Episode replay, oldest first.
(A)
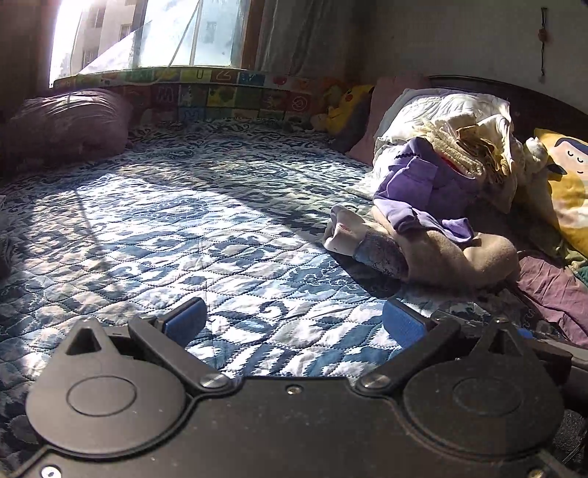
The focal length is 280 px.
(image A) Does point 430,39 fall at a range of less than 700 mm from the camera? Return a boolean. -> False
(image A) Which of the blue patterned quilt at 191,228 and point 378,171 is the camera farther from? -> Point 378,171
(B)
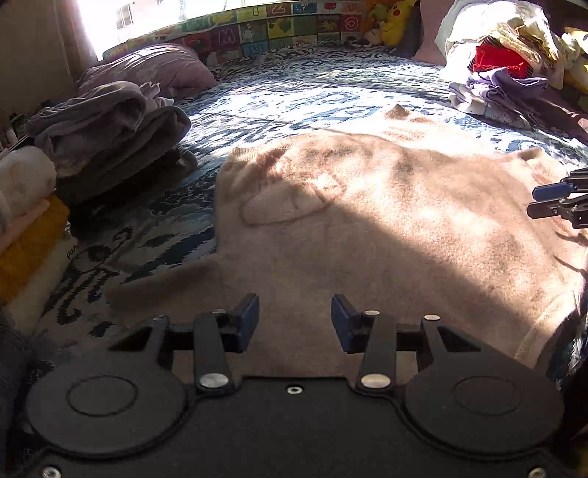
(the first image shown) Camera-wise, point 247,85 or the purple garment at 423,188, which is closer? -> The purple garment at 423,188
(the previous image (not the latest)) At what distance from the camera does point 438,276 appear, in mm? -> 448 mm
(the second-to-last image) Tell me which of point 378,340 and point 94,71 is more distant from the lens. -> Point 94,71
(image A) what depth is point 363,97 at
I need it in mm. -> 1450 mm
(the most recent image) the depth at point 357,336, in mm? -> 97 mm
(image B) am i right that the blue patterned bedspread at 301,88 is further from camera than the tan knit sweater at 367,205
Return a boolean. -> True
